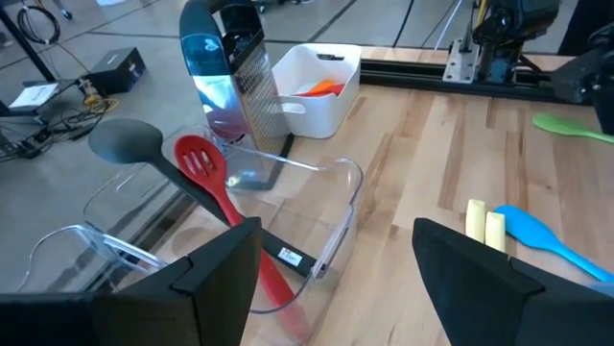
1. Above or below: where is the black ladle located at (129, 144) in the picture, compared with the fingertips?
Above
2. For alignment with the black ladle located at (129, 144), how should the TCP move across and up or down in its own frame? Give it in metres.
Left: 0.226 metres; down: 0.035 metres
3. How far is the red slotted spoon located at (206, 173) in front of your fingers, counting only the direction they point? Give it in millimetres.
Approx. 257 millimetres
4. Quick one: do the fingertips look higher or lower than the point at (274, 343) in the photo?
Higher
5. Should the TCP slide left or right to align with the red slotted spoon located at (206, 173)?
Left
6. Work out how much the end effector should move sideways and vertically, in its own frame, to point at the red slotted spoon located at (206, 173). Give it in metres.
Left: 0.136 metres; down: 0.070 metres
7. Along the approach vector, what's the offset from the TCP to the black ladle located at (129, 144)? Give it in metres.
Approx. 0.261 metres
